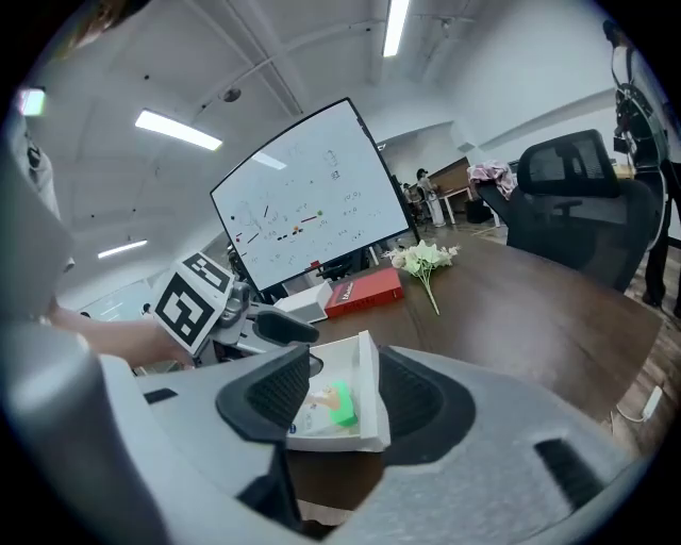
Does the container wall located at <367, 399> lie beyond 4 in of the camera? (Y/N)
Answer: Y
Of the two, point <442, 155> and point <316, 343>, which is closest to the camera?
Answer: point <316, 343>
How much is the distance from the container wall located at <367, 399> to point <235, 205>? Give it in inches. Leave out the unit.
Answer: 51.4
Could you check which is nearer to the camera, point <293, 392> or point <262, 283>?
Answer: point <293, 392>
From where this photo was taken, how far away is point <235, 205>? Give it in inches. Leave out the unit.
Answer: 39.2
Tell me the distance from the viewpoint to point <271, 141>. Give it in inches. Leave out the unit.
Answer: 32.6
